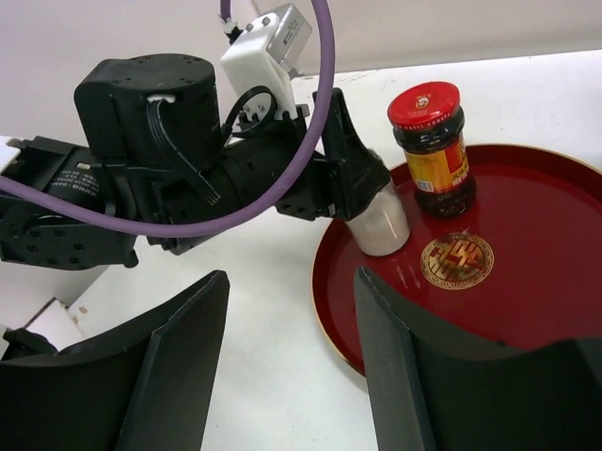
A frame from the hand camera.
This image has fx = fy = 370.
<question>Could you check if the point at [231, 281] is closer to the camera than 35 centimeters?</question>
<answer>No.</answer>
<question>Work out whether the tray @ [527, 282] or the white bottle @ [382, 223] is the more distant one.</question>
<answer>white bottle</answer>
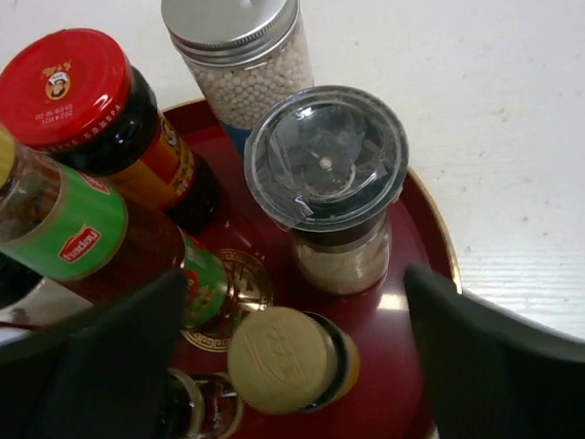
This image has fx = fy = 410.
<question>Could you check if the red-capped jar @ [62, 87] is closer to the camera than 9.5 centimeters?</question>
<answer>No.</answer>
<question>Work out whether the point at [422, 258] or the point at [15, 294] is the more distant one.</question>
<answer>point at [422, 258]</answer>
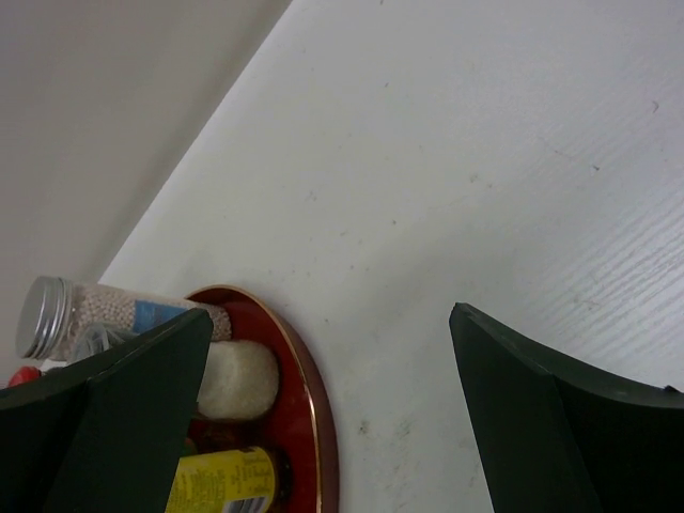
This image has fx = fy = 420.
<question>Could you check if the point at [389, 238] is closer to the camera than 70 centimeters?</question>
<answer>Yes.</answer>
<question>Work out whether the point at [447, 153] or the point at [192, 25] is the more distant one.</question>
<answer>point at [192, 25]</answer>
